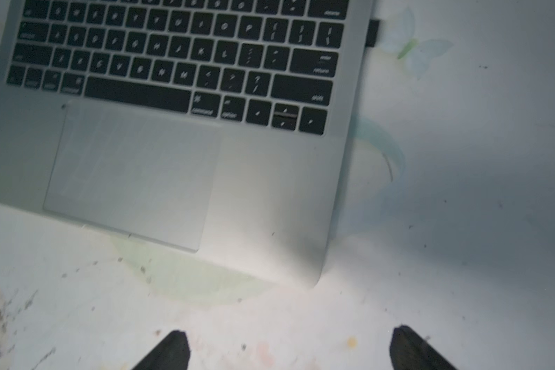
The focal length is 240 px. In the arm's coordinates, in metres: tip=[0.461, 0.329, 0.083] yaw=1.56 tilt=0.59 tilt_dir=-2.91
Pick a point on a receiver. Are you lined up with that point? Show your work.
Receiver: pixel (373, 32)
Where the gripper would land: (299, 292)
Gap right in the image ≈ 0.052 m
Gap up in the image ≈ 0.166 m
Image right, in the arm's axes = (cos(yaw), sin(yaw)) = (cos(1.56), sin(1.56)) = (0.011, 1.000)
Image up, in the arm's axes = (-sin(yaw), cos(yaw)) = (-1.000, 0.011)
Move = gap right × image right + gap up × image up = 0.052 × (0.011, 1.000) + 0.166 × (-1.000, 0.011) = (-0.165, 0.054) m
Goal = tip + move = (0.461, 0.329) + (-0.165, 0.054) = (0.296, 0.383) m
Length of the move = √((-0.165)² + 0.054²) = 0.174 m
Lined up (within 0.02 m)? 0.174 ≥ 0.02, so no
